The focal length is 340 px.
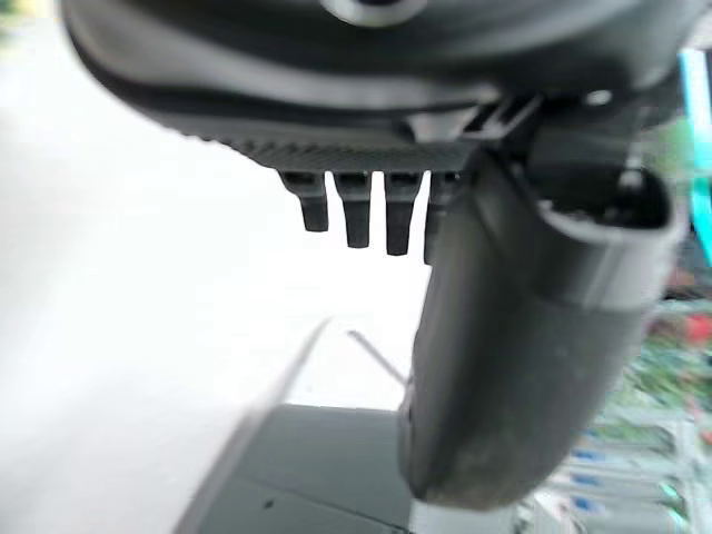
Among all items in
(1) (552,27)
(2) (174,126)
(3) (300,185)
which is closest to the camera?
(1) (552,27)

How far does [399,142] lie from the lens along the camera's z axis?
6.4 cm

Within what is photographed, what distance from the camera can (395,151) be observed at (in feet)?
0.23

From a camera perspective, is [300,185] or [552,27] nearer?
[552,27]

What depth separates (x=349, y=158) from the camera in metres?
0.08

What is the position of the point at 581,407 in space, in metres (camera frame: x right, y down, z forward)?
(0.037, 0.024, 0.060)

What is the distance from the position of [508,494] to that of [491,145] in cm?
7.6

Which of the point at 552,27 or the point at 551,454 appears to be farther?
the point at 551,454

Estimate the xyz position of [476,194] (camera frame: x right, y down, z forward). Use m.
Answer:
(0.018, -0.014, 0.057)

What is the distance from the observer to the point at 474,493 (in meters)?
0.08

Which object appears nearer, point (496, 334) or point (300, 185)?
point (496, 334)

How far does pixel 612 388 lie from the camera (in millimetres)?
61

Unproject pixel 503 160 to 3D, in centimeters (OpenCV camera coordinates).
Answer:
(2.1, -1.9, 5.5)

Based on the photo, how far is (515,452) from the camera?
68 millimetres

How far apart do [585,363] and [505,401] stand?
0.01m

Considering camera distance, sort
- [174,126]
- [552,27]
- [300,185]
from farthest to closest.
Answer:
[300,185] → [174,126] → [552,27]

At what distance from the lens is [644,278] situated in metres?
0.05

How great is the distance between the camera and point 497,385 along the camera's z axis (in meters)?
0.06

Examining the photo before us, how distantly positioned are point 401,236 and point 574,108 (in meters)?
0.12

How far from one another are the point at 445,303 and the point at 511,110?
0.112 feet

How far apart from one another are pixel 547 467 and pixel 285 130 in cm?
8.6

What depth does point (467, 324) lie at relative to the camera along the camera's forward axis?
0.06 metres
